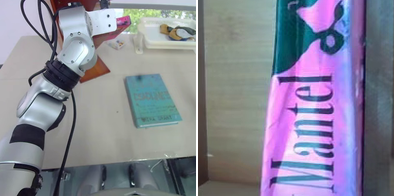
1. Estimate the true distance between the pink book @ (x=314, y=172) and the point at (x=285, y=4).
4.3 cm
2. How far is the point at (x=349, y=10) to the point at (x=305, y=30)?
1.2 cm
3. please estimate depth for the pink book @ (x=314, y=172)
9.7 cm
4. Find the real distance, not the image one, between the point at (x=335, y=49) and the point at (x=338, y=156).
2.6 cm
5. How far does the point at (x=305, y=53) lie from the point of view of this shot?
9.7 cm
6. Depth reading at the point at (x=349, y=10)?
9.8 cm
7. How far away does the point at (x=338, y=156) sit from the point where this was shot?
9.6 cm
